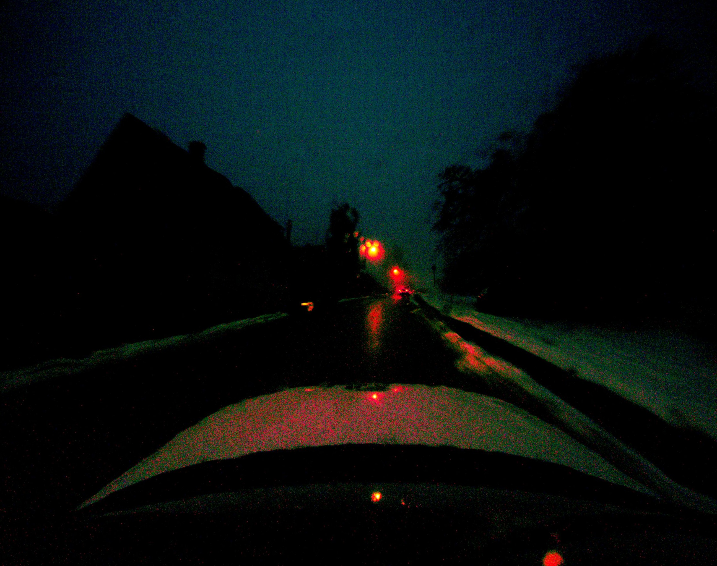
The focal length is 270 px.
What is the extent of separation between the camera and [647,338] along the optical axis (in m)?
6.14

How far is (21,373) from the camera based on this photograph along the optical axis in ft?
14.5

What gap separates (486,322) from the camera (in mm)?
8510

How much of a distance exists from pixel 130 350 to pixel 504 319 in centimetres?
1047

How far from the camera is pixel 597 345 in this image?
5.20 meters

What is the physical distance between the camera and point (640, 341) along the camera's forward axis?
5.88 meters

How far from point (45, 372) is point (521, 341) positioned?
8986mm

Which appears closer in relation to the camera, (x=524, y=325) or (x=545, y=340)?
(x=545, y=340)

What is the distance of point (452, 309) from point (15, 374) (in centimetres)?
1294

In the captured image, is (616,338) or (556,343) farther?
(616,338)

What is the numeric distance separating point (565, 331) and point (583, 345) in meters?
1.77

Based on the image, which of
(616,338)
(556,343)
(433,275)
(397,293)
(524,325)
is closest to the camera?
(556,343)

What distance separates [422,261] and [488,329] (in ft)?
32.7

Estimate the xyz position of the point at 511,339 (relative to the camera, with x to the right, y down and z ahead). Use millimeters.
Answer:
(3438, 1337, 6257)

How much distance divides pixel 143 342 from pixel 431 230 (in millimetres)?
11493

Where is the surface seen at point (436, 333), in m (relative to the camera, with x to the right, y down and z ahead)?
(2.09, 1.46, 7.65)

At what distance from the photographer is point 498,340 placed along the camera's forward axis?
21.0ft

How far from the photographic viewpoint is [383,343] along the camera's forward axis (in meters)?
7.01

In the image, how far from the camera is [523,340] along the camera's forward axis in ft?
19.2

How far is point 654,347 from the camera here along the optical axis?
17.3 ft

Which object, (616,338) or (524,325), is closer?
(616,338)

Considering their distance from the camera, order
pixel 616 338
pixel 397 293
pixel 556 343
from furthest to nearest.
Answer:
1. pixel 397 293
2. pixel 616 338
3. pixel 556 343

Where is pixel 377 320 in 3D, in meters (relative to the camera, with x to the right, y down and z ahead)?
(0.58, 1.62, 11.15)
